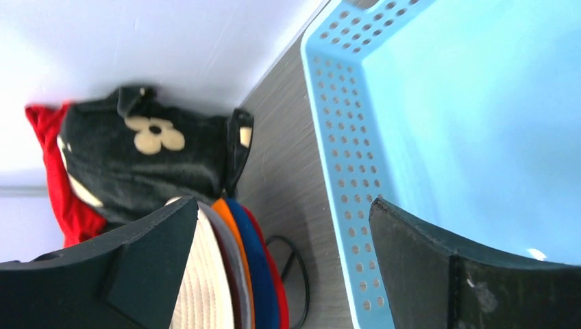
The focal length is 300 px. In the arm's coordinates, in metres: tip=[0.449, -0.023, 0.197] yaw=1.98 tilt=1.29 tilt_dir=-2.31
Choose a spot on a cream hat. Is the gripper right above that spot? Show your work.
Cream hat: at (202, 312)
Going straight down, the gripper lands at: (456, 212)
Gap right in the picture ~ -0.213 m
Gap up in the picture ~ -0.103 m
Picture right, in the arm's axes = (cos(yaw), sin(yaw)) = (cos(1.98), sin(1.98)) = (-0.398, 0.917)
Picture up, in the arm's axes = (-sin(yaw), cos(yaw)) = (-0.917, -0.398)
Move = gap right * picture right + gap up * picture up = -0.213 * (-0.398, 0.917) + (-0.103) * (-0.917, -0.398) = (0.179, -0.154) m
Target = tip + move = (0.449, -0.023) + (0.179, -0.154) = (0.628, -0.177) m
Length of the move = sqrt(0.179**2 + (-0.154)**2) = 0.236 m
Lined up (within 0.02 m)? 0.236 >= 0.02, so no
